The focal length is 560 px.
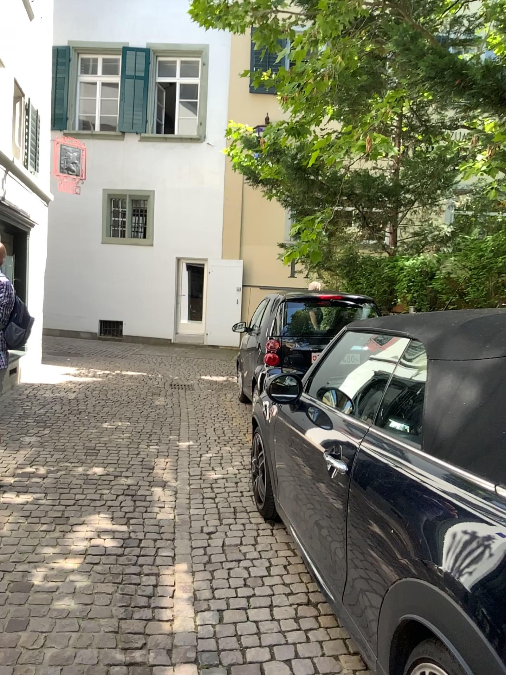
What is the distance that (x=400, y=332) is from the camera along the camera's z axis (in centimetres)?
206

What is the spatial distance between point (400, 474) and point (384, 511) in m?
0.12

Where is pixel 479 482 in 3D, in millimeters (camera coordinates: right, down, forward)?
(566, 369, 1408)

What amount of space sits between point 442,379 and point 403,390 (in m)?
0.16

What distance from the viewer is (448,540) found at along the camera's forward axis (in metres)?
1.36

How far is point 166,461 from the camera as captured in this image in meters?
4.75

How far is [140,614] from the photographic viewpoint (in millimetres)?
2527

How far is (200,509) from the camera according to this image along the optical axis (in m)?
3.79

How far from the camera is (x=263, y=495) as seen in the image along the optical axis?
386 cm

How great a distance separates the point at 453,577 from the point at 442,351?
73 cm

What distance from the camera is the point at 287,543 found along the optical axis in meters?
3.30

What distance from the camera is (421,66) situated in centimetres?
430

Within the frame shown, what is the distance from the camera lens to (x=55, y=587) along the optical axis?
2.70m

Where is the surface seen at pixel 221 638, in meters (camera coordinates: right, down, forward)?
(-0.14, 1.28, 2.38)

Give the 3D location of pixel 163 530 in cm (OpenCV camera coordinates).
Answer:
(-56, 119, 344)

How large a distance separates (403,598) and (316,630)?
1.09 m

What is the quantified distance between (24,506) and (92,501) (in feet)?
1.41
